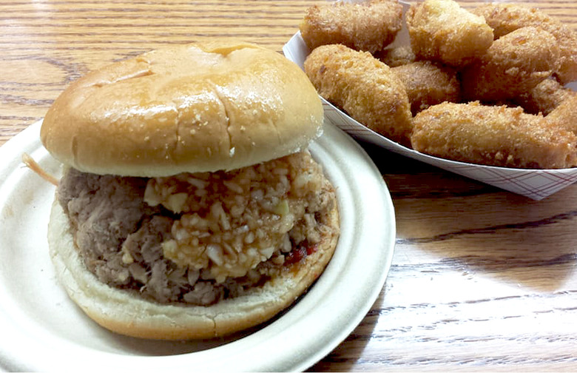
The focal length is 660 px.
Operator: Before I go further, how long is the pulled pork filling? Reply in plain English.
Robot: Based on the photo, the length of the pulled pork filling is estimated at 99 mm.
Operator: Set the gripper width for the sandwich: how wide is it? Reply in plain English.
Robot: The true width of the sandwich is 116 mm.
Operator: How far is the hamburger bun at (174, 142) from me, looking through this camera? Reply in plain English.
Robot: The hamburger bun at (174, 142) lies at roughly 226 mm from the camera.
